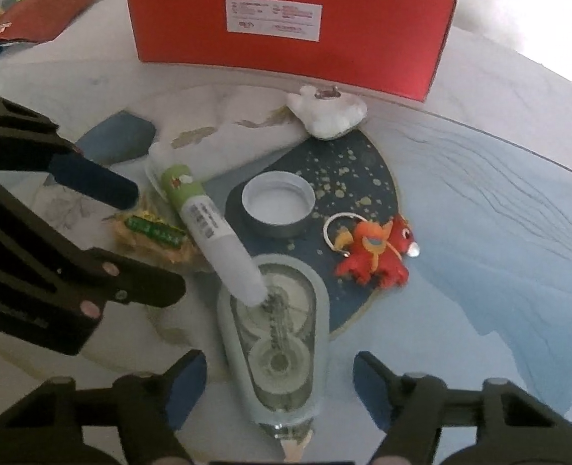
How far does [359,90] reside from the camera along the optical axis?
12.10 inches

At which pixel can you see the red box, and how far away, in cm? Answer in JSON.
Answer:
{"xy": [290, 23], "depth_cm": 27.6}

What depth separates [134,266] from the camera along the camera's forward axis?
140 millimetres

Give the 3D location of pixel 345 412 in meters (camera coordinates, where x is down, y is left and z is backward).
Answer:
(0.079, -0.026, -0.149)

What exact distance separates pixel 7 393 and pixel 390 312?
0.205m

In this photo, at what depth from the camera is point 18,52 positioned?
15.92 inches

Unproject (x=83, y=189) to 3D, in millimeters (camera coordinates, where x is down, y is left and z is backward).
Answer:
(-26, 110, -183)

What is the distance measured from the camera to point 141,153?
24.7cm

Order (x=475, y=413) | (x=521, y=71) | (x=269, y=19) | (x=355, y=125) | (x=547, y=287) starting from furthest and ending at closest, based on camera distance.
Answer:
(x=521, y=71)
(x=269, y=19)
(x=355, y=125)
(x=547, y=287)
(x=475, y=413)

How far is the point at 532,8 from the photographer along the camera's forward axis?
81.3 centimetres

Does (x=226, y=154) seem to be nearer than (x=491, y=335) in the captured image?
No

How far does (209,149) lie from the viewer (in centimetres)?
25.0

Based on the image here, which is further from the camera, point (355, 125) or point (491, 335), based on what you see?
point (355, 125)

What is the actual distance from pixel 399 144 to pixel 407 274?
0.118 metres

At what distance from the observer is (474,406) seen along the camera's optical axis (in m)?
0.076

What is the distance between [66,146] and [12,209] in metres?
0.079

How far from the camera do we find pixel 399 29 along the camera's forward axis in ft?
0.833

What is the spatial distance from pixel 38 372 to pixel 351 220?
191 millimetres
